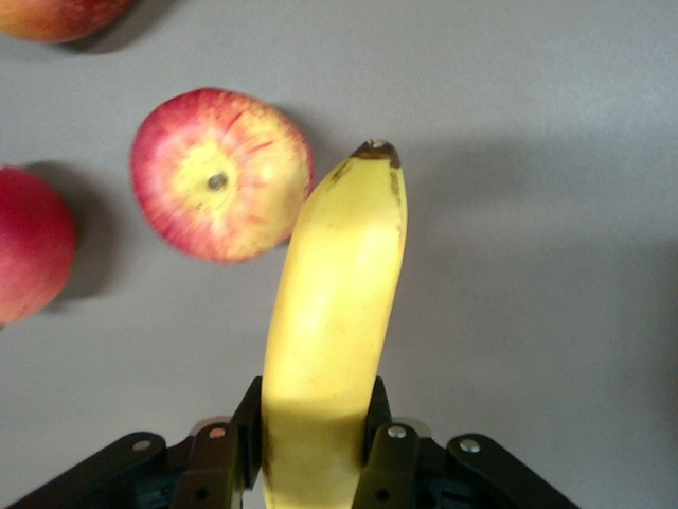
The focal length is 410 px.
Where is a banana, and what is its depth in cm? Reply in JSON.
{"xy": [340, 276], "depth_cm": 11.8}
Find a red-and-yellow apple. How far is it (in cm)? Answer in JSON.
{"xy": [34, 20], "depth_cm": 17.0}
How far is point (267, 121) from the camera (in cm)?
15.3
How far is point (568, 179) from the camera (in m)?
0.21
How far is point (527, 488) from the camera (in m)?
0.09
